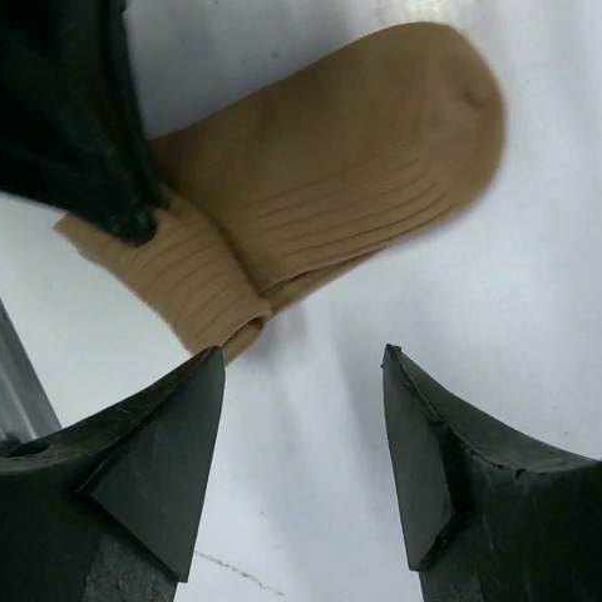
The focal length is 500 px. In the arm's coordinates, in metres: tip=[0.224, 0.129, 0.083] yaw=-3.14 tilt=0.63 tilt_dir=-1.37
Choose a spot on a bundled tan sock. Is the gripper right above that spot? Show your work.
Bundled tan sock: pixel (365, 147)
Spot straight below the gripper: (333, 295)
Error right in the image ≈ 0.013 m
Error up in the image ≈ 0.063 m
Image right, in the arm's axes = (cos(yaw), sin(yaw)) = (cos(-3.14), sin(-3.14)) = (-1.000, -0.002)
Image up, in the arm's axes = (-sin(yaw), cos(yaw)) = (0.002, -1.000)
Move = error right × image right + error up × image up = 0.013 × (-1.000, -0.002) + 0.063 × (0.002, -1.000) = (-0.013, -0.063) m
Target = tip + move = (0.224, 0.129) + (-0.013, -0.063) = (0.211, 0.066) m
Length of the move = √((-0.013)² + (-0.063)²) = 0.064 m
Lined up (within 0.02 m)? 0.064 ≥ 0.02, so no
